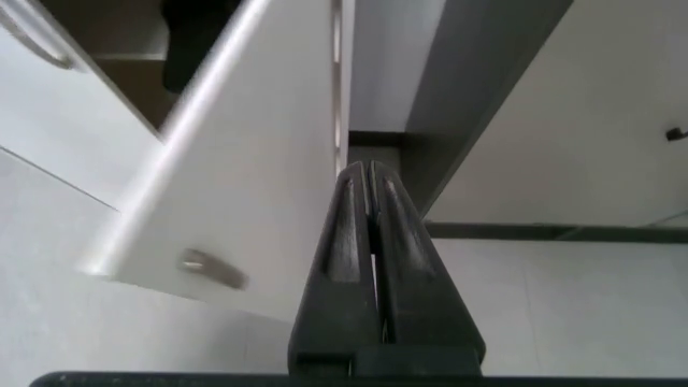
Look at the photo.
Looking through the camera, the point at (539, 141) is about 50 centimeters away.
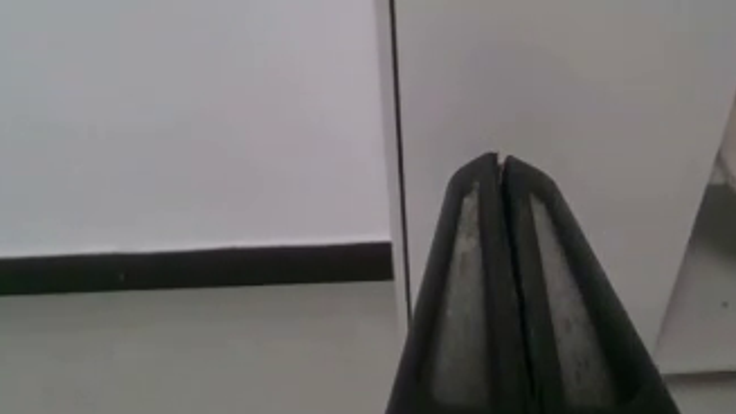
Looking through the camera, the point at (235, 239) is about 114 centimeters away.
